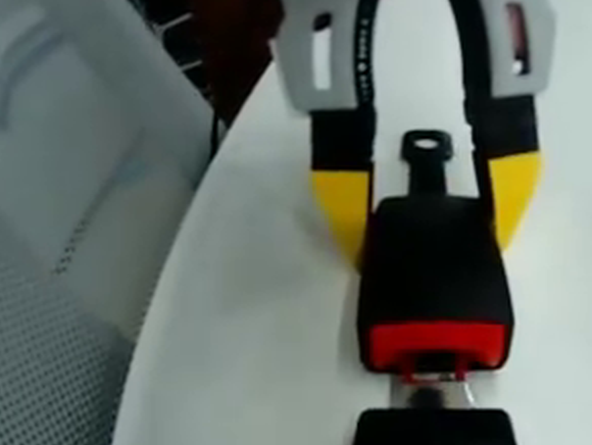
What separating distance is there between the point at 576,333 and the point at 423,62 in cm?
25.9

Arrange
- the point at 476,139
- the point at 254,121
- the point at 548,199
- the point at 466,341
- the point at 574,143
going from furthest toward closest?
the point at 254,121, the point at 574,143, the point at 548,199, the point at 476,139, the point at 466,341

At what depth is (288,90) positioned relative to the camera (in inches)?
5.79

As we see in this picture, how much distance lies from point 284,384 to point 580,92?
28.9 centimetres

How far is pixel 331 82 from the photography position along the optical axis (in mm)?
145

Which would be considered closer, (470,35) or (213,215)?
(470,35)

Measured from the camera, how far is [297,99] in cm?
14.7

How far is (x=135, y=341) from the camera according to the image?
0.694ft

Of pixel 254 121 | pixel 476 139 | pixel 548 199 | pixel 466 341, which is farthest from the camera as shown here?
pixel 254 121

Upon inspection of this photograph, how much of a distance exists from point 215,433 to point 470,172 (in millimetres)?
174

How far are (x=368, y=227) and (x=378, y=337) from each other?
4.9 cm

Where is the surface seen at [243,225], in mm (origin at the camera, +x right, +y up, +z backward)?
(-27, -1, -219)

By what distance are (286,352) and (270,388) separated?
0.64 inches

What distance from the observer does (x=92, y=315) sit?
0.651 feet

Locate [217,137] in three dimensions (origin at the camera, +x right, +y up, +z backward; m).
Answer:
(-0.057, 0.060, -0.300)

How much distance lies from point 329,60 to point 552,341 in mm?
131

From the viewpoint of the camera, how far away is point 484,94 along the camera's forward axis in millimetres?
135

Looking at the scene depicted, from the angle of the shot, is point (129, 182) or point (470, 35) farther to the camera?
point (129, 182)

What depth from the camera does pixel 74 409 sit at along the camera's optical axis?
6.70 inches

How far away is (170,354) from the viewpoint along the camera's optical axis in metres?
0.173

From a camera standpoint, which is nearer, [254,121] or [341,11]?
[341,11]

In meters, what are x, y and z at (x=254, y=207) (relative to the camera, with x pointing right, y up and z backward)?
(-0.022, 0.008, -0.228)

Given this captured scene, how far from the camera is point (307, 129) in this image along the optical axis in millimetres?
275
